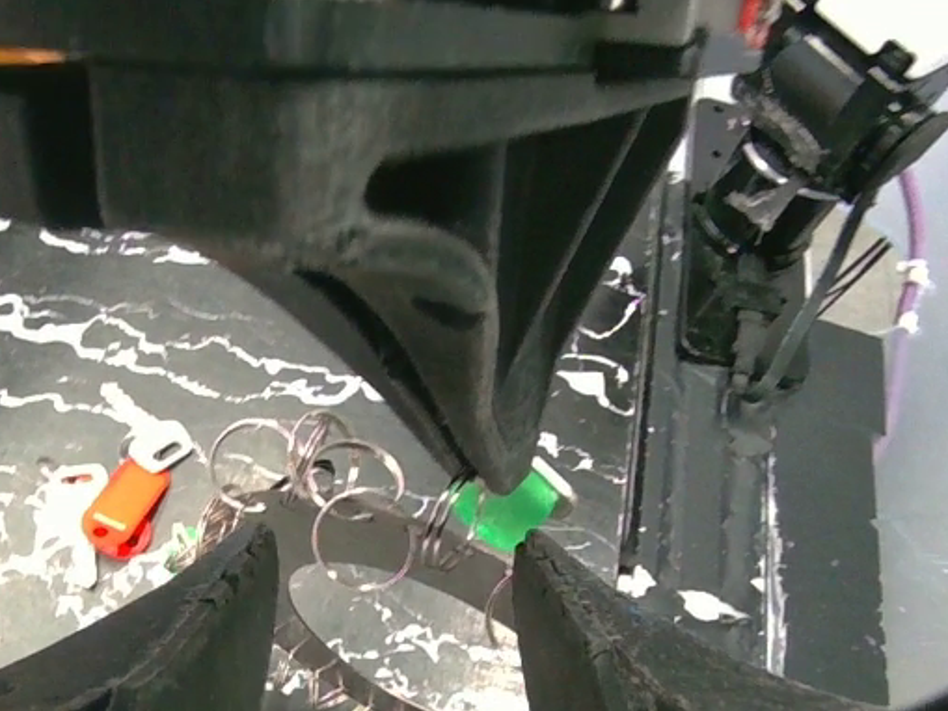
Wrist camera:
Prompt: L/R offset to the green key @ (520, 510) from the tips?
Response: 0.027 m right

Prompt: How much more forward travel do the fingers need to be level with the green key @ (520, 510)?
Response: 0.015 m

